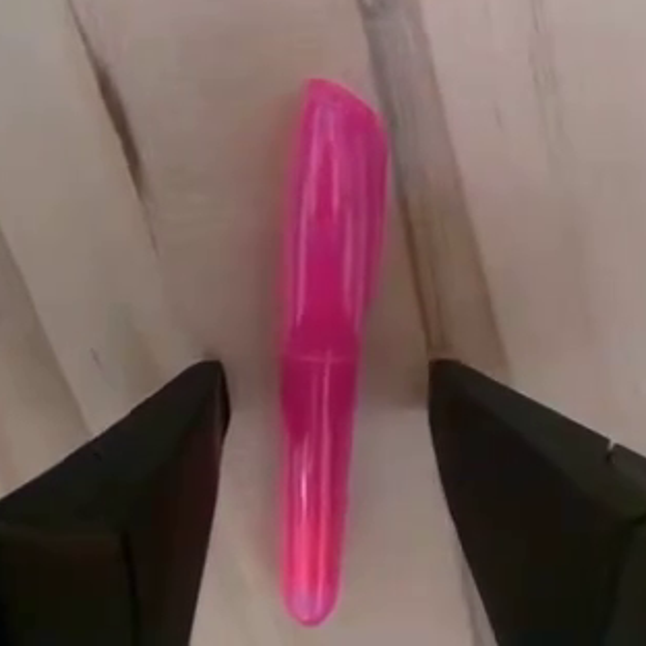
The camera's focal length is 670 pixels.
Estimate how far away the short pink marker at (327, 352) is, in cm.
10.2
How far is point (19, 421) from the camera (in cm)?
10.9
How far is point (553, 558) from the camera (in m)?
0.07
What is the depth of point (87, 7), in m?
0.10
